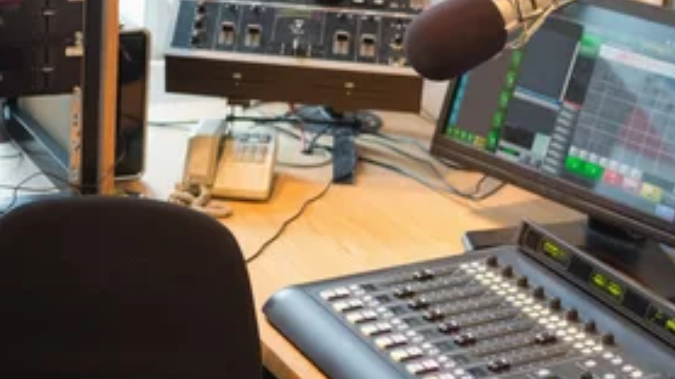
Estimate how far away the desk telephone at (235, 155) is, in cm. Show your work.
Edges: (183, 160), (276, 160)
Real span parallel to the image plane ≈ 14.6 cm
Apparent span = 276 - 183 = 93 px
Focal length ≈ 1550 px
Distance = focal length · real span / apparent span = 1550 · 14.6 / 93 = 243.3 cm
